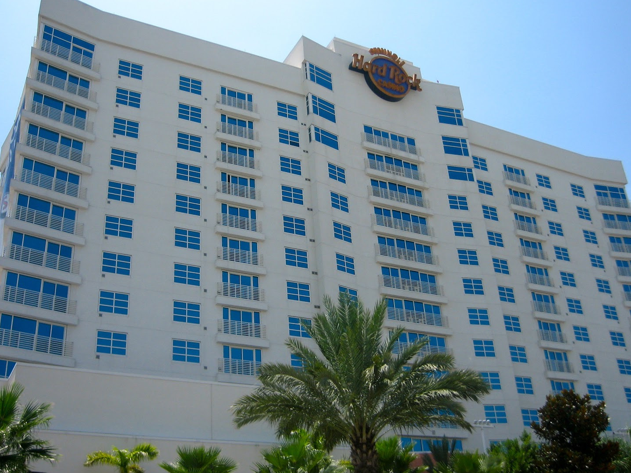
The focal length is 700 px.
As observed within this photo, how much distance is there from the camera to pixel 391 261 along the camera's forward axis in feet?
170

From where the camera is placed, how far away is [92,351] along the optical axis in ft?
129

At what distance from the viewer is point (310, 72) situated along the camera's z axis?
54406mm

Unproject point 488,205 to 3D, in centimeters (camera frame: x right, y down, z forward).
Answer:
(1494, -271, 6041)

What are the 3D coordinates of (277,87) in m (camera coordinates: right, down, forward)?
(-2.93, -11.39, 53.12)

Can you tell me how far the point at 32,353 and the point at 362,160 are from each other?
28.5 metres

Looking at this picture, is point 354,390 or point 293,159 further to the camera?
point 293,159

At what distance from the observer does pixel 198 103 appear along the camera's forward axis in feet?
163

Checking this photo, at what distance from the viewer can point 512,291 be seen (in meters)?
57.6

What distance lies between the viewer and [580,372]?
57.4 meters

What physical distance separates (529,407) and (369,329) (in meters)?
30.6

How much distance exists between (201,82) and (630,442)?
37.2 meters

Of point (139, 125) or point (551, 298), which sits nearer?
point (139, 125)

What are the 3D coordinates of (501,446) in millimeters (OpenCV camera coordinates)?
(8626, 9748, 32504)

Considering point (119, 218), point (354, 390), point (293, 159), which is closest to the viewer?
point (354, 390)

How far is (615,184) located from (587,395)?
46652 mm

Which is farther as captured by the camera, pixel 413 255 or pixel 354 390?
pixel 413 255

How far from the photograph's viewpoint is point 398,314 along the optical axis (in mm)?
50812

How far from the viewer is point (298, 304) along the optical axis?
47.1 metres

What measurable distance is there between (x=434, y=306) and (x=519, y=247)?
11.5 m

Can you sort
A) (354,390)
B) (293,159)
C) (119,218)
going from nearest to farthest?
1. (354,390)
2. (119,218)
3. (293,159)

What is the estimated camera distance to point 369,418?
26423 mm

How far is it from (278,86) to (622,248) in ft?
120
